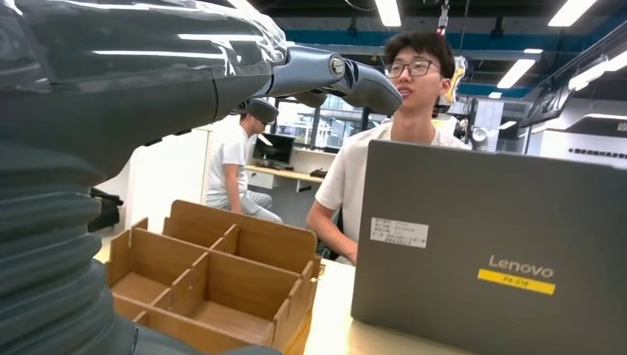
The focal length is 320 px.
Locate the box with one point. Answer: (215, 270)
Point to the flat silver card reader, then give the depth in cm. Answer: No flat silver card reader in view, so I can't say.
How far does the camera sit from pixel (487, 180)? Reply in plain English. Answer: 29.4 centimeters, roughly.
